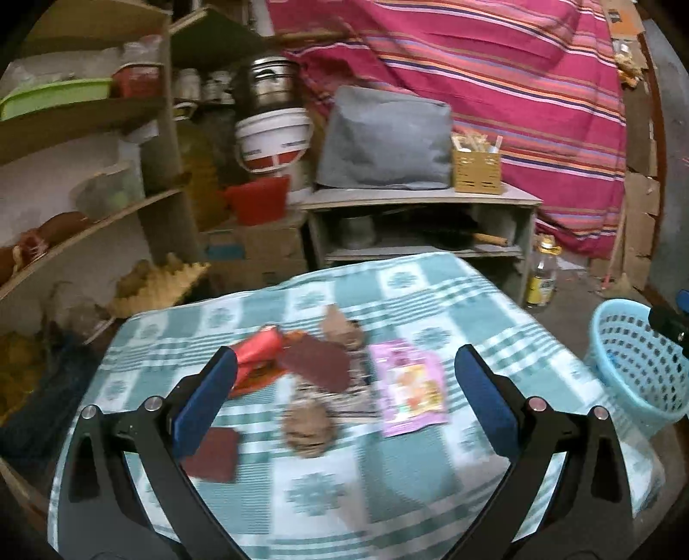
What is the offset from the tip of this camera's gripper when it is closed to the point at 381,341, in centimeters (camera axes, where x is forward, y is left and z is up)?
(20.2, -4.7, -5.2)

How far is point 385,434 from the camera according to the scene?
207 mm

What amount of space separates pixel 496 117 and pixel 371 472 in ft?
4.009

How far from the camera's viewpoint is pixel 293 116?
2.776ft

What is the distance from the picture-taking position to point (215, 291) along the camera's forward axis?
852 mm

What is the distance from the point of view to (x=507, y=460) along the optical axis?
0.158m

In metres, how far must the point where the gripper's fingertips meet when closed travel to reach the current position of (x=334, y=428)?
0.149

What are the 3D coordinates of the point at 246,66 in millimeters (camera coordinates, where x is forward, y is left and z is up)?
(717, 364, 774)

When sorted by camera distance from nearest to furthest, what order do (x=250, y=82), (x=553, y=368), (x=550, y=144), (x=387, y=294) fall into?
1. (x=553, y=368)
2. (x=387, y=294)
3. (x=250, y=82)
4. (x=550, y=144)

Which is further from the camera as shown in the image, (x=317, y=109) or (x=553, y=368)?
(x=317, y=109)

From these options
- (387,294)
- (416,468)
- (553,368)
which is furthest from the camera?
(387,294)

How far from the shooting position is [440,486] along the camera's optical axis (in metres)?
0.156

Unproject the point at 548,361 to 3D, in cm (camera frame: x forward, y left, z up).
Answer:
(23.8, -24.6, -10.5)

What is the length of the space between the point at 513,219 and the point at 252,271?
0.873 metres

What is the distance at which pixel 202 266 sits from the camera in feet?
2.505

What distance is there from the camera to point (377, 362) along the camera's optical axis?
0.921 feet

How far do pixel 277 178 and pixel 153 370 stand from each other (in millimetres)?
685

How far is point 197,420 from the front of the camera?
0.220 ft

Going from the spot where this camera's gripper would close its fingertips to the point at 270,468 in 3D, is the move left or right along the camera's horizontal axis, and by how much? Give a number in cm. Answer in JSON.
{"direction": "left", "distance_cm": 6.8}

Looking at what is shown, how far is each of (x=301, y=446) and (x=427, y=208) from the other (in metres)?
0.986

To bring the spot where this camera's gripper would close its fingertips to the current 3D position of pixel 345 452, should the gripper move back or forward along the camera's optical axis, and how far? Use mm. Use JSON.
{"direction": "forward", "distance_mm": 72}

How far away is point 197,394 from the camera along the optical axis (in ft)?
0.233

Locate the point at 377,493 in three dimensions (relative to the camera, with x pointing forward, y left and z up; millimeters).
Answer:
(162, -27, -180)

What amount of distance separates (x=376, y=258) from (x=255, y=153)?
59.6cm

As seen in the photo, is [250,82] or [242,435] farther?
[250,82]

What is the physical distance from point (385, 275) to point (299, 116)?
0.754 metres
